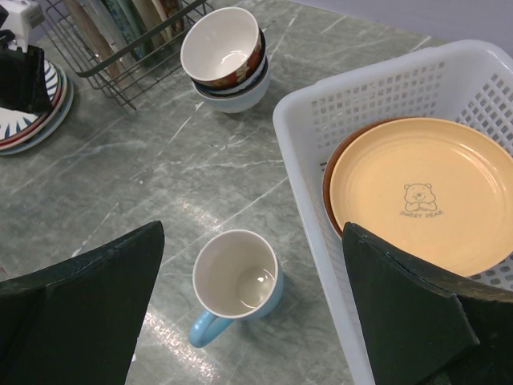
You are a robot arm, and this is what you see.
Input: Which side edge of the frame is the yellow bear-stamped plate at (426, 182) closest to: right or left?
Output: Right
Input: Moving sideways, through which edge could the yellow bear-stamped plate at (426, 182) leave the frame only after the longer trip: left or right?
Output: Left
